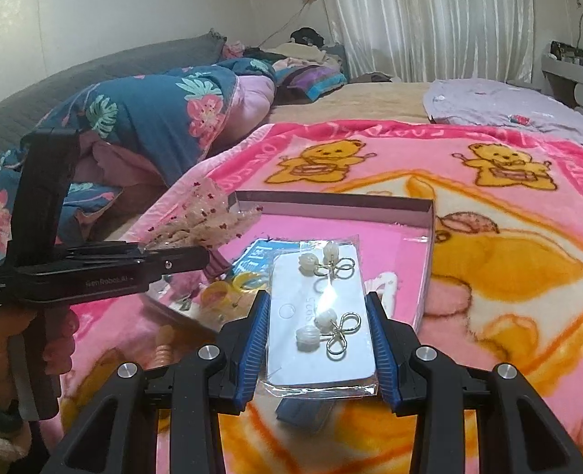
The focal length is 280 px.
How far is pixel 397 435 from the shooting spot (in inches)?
5.74

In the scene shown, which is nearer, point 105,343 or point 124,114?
point 105,343

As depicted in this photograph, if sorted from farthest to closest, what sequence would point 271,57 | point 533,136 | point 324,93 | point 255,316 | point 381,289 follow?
point 271,57, point 324,93, point 533,136, point 381,289, point 255,316

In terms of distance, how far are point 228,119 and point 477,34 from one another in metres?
2.486

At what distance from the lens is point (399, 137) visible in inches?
22.71

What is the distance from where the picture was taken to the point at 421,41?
1.856 metres

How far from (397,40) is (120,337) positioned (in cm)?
278.5

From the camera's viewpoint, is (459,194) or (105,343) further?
(459,194)

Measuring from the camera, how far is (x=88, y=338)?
0.910 feet

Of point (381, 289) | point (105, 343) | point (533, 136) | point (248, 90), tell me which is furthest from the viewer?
point (248, 90)

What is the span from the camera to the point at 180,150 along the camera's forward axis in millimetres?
565

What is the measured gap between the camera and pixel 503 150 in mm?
437

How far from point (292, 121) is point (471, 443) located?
100.6 centimetres

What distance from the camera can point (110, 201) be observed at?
521 mm

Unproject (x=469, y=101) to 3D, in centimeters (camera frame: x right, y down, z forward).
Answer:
(64.0, -49.7, 78.2)

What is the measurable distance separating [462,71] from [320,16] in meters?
1.459

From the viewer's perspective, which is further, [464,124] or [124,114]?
[464,124]

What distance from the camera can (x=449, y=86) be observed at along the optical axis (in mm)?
1072

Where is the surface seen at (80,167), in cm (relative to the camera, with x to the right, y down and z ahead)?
(-56.7, -17.6, 57.2)

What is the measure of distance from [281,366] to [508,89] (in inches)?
64.47

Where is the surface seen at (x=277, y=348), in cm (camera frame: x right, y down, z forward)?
(-0.6, 4.2, 10.0)

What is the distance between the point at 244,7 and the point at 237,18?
0.222m

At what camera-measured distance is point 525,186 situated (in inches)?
13.00
